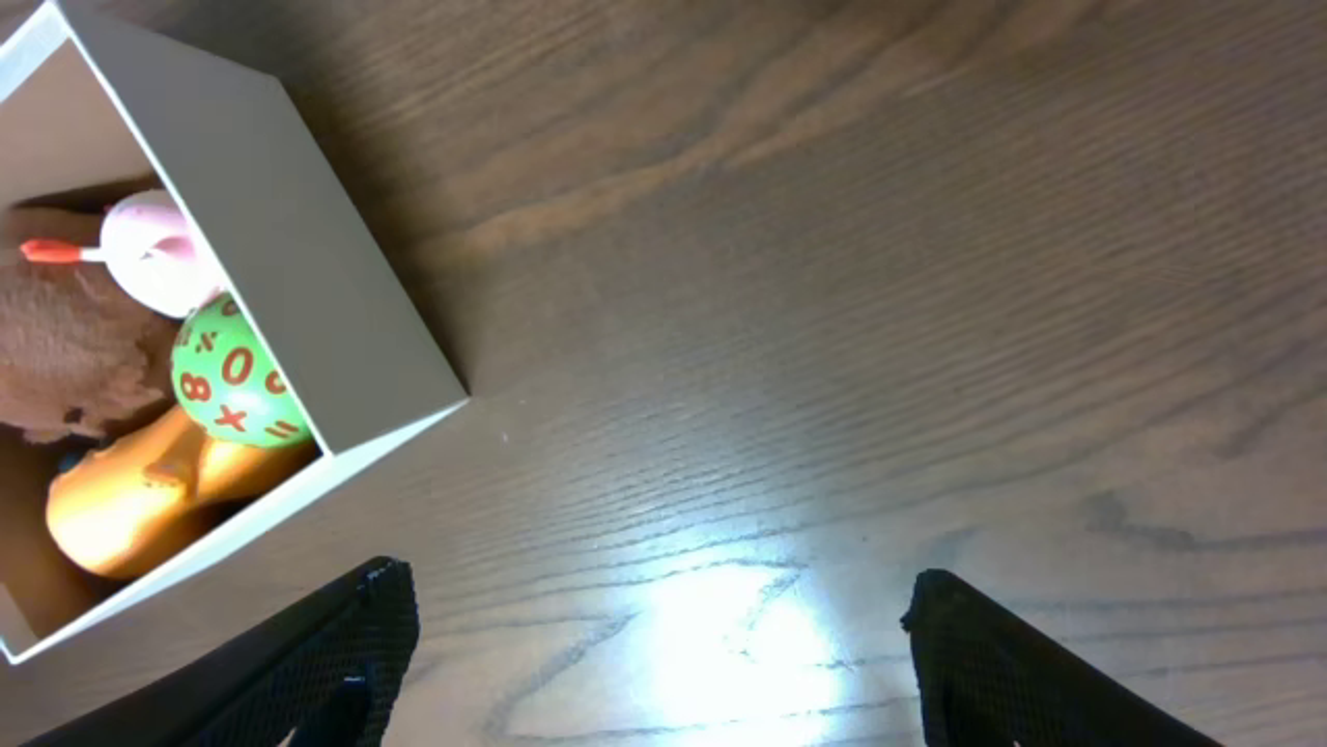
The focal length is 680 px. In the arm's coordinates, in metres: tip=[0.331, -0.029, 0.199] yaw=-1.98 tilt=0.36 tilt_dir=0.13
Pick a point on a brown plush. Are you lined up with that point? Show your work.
Brown plush: pixel (86, 341)
Spot straight below the gripper: (749, 394)
Offset right in the image ~ -0.286 m
Offset up in the image ~ 0.022 m
Image right, in the arm's axes = (cos(yaw), sin(yaw)) = (cos(-1.98), sin(-1.98)) = (-0.398, -0.917)
Image up, in the arm's axes = (-sin(yaw), cos(yaw)) = (0.917, -0.398)
Move = offset right * image right + offset up * image up = -0.286 * (-0.398, -0.917) + 0.022 * (0.917, -0.398) = (0.134, 0.254) m
New position = tip + move = (0.331, -0.029) + (0.134, 0.254) = (0.465, 0.225) m
Distance to move = sqrt(0.134**2 + 0.254**2) = 0.287 m
Lined up (within 0.02 m)? 0.287 >= 0.02, so no
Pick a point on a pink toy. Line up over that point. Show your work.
Pink toy: pixel (162, 270)
Spot straight below the gripper: (749, 394)
Offset right in the image ~ -0.250 m
Offset up in the image ~ 0.053 m
Image right, in the arm's axes = (cos(yaw), sin(yaw)) = (cos(-1.98), sin(-1.98)) = (-0.398, -0.917)
Image up, in the arm's axes = (-sin(yaw), cos(yaw)) = (0.917, -0.398)
Move = offset right * image right + offset up * image up = -0.250 * (-0.398, -0.917) + 0.053 * (0.917, -0.398) = (0.148, 0.208) m
New position = tip + move = (0.331, -0.029) + (0.148, 0.208) = (0.479, 0.179) m
Distance to move = sqrt(0.148**2 + 0.208**2) = 0.255 m
Lined up before the move (within 0.02 m)? 0.255 >= 0.02, so no
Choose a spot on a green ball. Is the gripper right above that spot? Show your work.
Green ball: pixel (237, 401)
Spot straight below the gripper: (749, 394)
Offset right in the image ~ -0.183 m
Offset up in the image ~ 0.004 m
Image right, in the arm's axes = (cos(yaw), sin(yaw)) = (cos(-1.98), sin(-1.98)) = (-0.398, -0.917)
Image up, in the arm's axes = (-sin(yaw), cos(yaw)) = (0.917, -0.398)
Move = offset right * image right + offset up * image up = -0.183 * (-0.398, -0.917) + 0.004 * (0.917, -0.398) = (0.077, 0.166) m
New position = tip + move = (0.331, -0.029) + (0.077, 0.166) = (0.408, 0.137) m
Distance to move = sqrt(0.077**2 + 0.166**2) = 0.183 m
Lined up (within 0.02 m)? 0.183 >= 0.02, so no
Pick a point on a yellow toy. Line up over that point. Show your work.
Yellow toy: pixel (121, 517)
Spot straight below the gripper: (749, 394)
Offset right in the image ~ -0.267 m
Offset up in the image ~ -0.055 m
Image right, in the arm's axes = (cos(yaw), sin(yaw)) = (cos(-1.98), sin(-1.98)) = (-0.398, -0.917)
Image up, in the arm's axes = (-sin(yaw), cos(yaw)) = (0.917, -0.398)
Move = offset right * image right + offset up * image up = -0.267 * (-0.398, -0.917) + (-0.055) * (0.917, -0.398) = (0.056, 0.267) m
New position = tip + move = (0.331, -0.029) + (0.056, 0.267) = (0.387, 0.238) m
Distance to move = sqrt(0.056**2 + 0.267**2) = 0.273 m
Lined up before the move (within 0.02 m)? 0.273 >= 0.02, so no
